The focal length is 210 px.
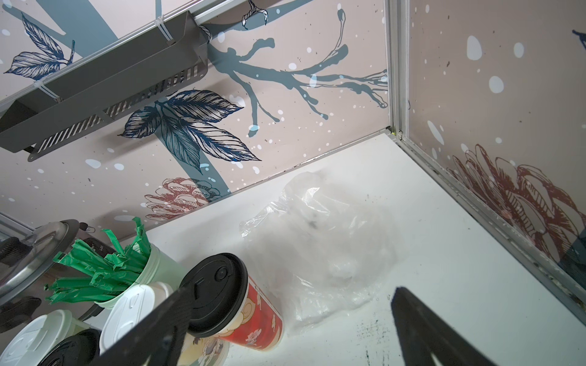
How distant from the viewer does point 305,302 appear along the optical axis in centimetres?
36.8

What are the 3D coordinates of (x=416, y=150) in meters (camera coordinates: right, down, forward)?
(0.349, -0.080, 0.574)

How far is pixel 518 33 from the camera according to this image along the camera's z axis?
0.801 ft

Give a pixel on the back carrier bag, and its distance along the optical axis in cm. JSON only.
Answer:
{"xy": [323, 247], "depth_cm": 43.0}

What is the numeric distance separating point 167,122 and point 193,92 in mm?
108

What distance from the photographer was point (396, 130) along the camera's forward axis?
625 mm

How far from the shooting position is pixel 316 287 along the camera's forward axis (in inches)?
14.92

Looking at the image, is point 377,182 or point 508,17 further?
point 377,182

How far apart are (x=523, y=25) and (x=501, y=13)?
33mm

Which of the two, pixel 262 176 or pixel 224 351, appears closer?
pixel 224 351

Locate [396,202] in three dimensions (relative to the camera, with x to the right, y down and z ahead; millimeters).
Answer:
(226, 44, 440)

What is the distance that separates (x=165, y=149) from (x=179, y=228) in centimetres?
22.6

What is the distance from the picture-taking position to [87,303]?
0.481 metres

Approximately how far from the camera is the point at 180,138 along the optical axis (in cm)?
58.3

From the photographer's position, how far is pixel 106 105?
35.5 cm

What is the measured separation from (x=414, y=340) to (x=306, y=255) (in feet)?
1.186

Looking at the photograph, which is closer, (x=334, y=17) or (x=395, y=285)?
(x=395, y=285)

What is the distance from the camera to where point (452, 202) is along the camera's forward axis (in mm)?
399
